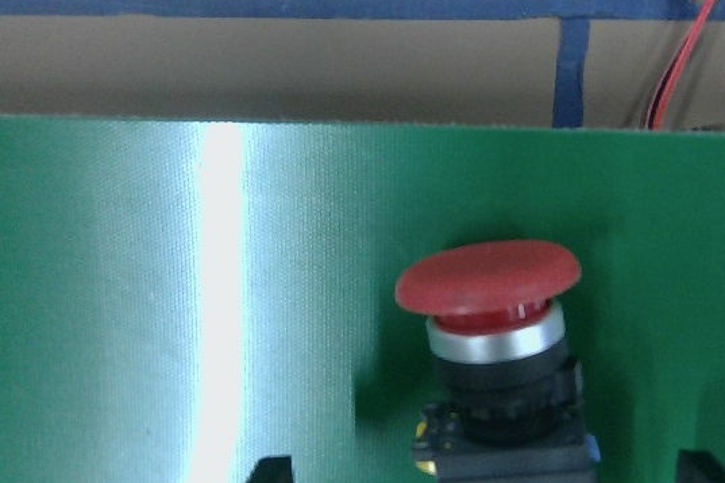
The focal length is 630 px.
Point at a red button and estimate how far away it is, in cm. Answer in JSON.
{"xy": [493, 288], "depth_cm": 13.4}
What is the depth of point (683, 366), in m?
0.15
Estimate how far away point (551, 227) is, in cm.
15.3
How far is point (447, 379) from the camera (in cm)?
14.1
